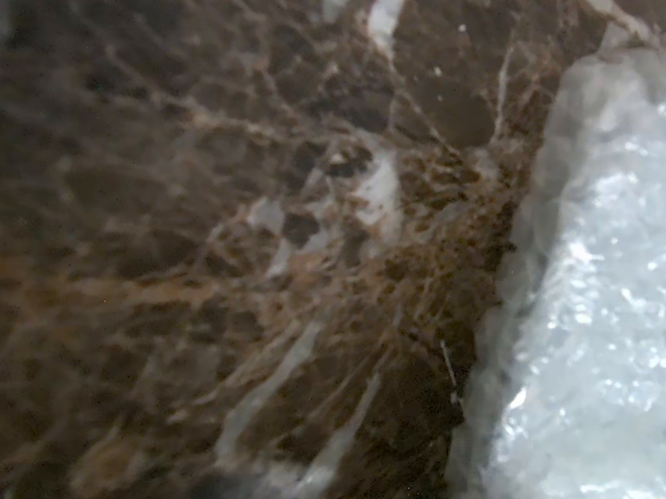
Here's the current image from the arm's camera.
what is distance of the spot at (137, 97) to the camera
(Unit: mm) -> 79
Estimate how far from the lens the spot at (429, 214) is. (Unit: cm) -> 9.9
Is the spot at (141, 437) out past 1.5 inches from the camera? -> yes
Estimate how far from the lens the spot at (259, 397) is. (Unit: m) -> 0.090
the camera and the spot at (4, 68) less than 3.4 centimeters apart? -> no
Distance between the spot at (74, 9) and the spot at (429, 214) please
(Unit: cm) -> 5.9
